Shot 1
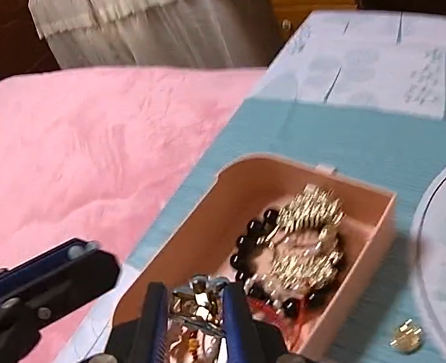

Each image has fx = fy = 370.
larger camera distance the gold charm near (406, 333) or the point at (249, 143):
point at (249, 143)
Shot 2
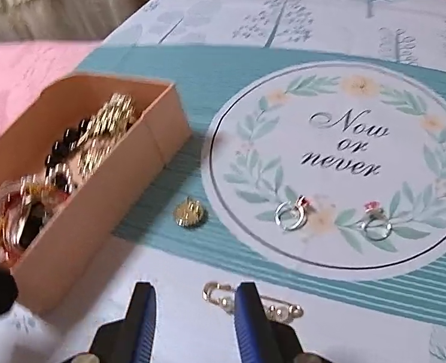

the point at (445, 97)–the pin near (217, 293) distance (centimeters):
23.8
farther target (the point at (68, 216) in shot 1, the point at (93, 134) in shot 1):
point at (93, 134) in shot 1
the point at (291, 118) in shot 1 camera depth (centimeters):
37.0
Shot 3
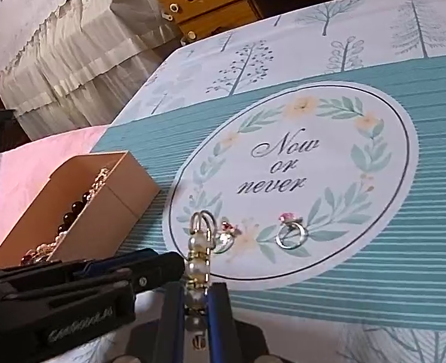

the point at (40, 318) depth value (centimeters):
11.8
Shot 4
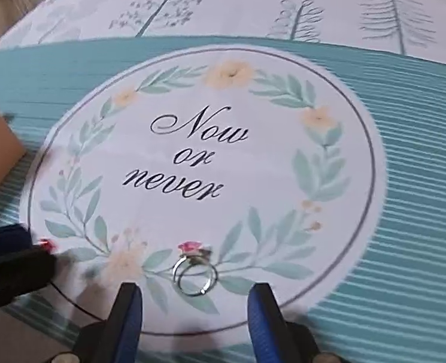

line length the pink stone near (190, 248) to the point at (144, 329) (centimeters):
4.1
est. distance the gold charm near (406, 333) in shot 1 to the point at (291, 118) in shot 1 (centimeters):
24.1
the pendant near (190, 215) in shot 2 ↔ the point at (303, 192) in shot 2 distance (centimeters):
7.3
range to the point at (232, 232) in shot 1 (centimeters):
29.3
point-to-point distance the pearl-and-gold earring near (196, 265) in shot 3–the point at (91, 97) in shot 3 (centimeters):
169.5
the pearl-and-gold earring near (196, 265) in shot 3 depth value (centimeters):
13.5
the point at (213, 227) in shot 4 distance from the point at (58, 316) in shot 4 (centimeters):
8.4
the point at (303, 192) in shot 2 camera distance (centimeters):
22.7
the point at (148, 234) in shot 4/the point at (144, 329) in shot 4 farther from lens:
point at (148, 234) in shot 4
